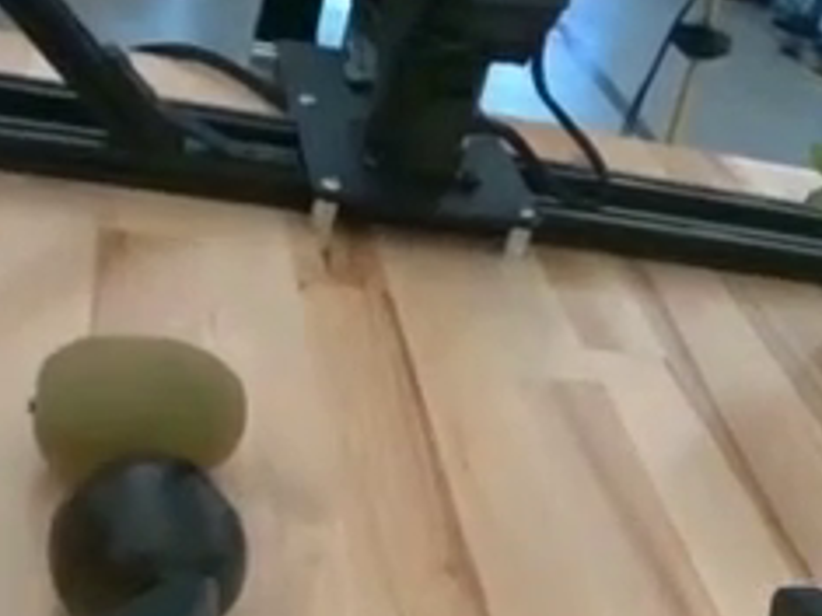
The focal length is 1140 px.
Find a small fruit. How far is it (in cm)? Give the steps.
Pixel: (141, 393)
Edge pixels: (32, 417), (243, 390)
Span in the image = sqrt((243 - 32)**2 + (417 - 390)**2) = 213 px
Actual span ~ 7.0 cm
Distance = focal length * actual span / span in the image = 1140 * 7.0 / 213 = 37.5 cm
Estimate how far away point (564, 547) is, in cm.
43.1
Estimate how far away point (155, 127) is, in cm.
55.7
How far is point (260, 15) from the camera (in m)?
0.915
